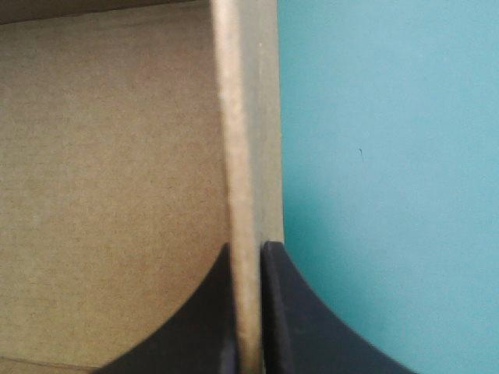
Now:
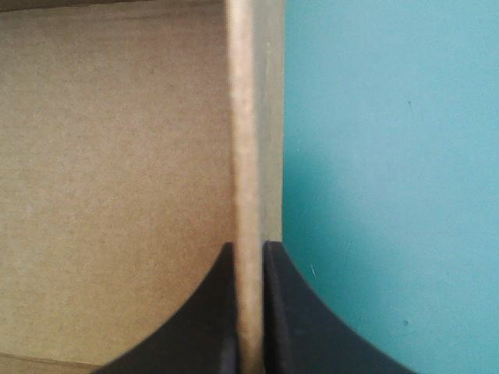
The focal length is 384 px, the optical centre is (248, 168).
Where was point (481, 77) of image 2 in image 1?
[421, 132]
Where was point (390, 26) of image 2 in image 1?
[344, 84]
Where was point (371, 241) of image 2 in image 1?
[322, 278]
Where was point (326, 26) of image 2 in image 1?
[289, 82]
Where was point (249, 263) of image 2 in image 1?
moved
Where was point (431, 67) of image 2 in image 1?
[378, 122]
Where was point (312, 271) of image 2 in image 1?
hidden
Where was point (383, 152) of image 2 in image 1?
[335, 195]
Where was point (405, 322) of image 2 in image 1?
hidden
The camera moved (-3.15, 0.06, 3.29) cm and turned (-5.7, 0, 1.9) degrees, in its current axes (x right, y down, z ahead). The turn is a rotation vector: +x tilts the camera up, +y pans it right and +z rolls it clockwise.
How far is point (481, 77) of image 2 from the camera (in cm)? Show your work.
Same point in image 1: (421, 132)
Lens distortion: small
With the camera's turn undone = (421, 132) rotated by (5.7, 0, -1.9) degrees = (422, 87)
Parallax in x = 422 - 481 = -59 px
Pixels from centre = 422 - 248 = 174 px
Depth = (focal length * move right - pixels from centre * move ahead) / parallax = (384 * (-3.15) - 174 * 3.29) / (-59) = (-1209.6 - 572.46) / (-59) = -1782.06 / (-59) = 30.2 cm
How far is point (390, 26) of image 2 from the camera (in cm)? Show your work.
Same point in image 1: (344, 84)
Lens distortion: small
With the camera's turn undone = (344, 84) rotated by (5.7, 0, -1.9) degrees = (343, 40)
Parallax in x = 343 - 390 = -47 px
Pixels from centre = 343 - 248 = 95 px
Depth = (focal length * move right - pixels from centre * move ahead) / parallax = (384 * (-3.15) - 95 * 3.29) / (-47) = (-1209.6 - 312.55) / (-47) = -1522.15 / (-47) = 32.4 cm
